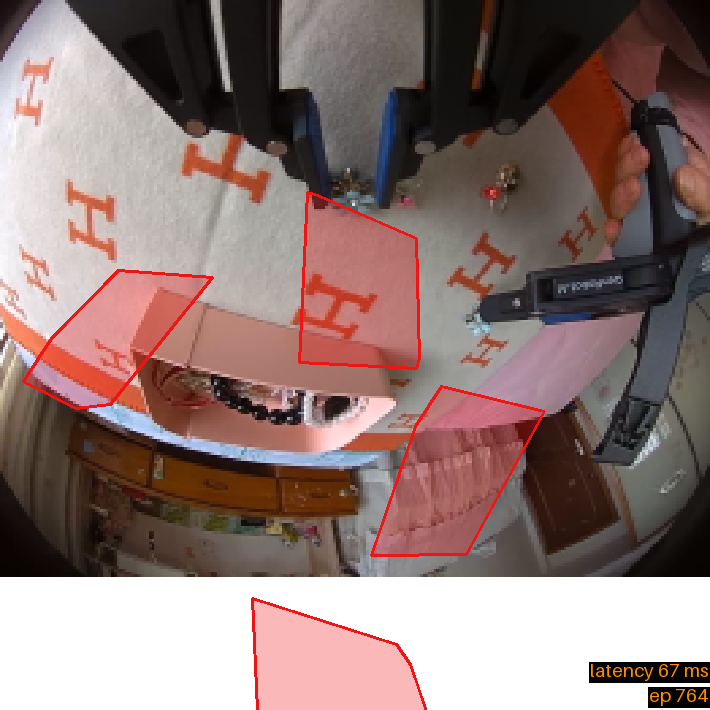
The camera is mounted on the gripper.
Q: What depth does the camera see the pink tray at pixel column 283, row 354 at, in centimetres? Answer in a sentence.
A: It's roughly 15.7 centimetres from the lens.
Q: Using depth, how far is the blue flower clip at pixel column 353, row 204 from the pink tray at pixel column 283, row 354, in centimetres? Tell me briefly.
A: roughly 9.8 centimetres
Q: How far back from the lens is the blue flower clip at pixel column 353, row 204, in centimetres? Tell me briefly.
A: Estimated at 12.6 centimetres.
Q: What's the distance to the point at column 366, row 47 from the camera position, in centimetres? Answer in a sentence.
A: The camera is 9.0 centimetres from the point at column 366, row 47.
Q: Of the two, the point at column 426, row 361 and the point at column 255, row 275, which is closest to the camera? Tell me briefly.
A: The point at column 255, row 275, I think.
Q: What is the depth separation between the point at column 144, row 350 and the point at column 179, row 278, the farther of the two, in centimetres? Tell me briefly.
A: 3.5 centimetres farther.
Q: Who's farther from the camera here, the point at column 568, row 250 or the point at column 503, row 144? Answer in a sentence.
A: The point at column 568, row 250 is further away.
